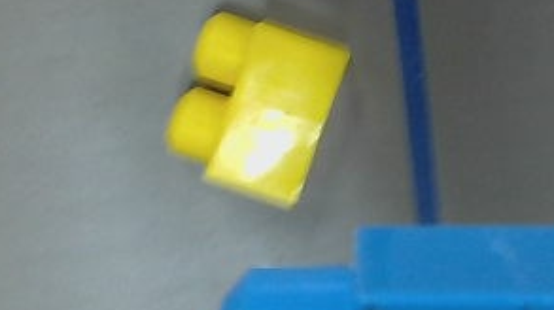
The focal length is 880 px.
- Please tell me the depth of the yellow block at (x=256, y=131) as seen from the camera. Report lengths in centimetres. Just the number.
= 33.4
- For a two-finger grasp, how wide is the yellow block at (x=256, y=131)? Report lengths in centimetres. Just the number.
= 5.3
